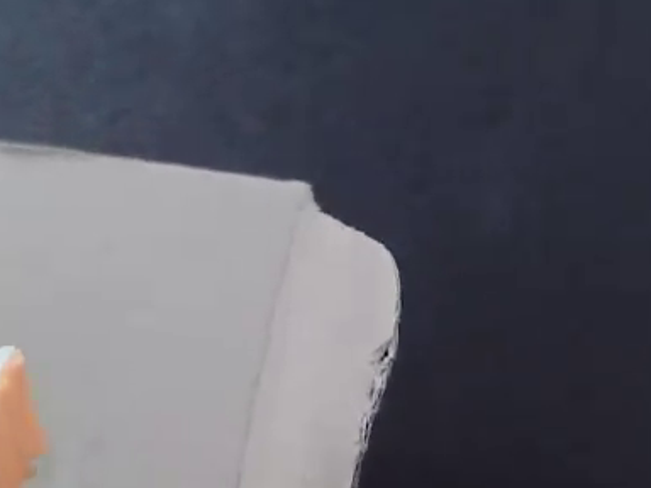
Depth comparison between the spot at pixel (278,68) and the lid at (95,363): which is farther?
The spot at pixel (278,68).
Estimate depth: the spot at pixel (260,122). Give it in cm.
36.8 cm.
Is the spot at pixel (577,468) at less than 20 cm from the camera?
No.
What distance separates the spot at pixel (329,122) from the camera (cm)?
36.3 cm.
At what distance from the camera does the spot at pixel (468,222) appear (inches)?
13.1 in.
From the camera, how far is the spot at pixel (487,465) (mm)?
292 mm.
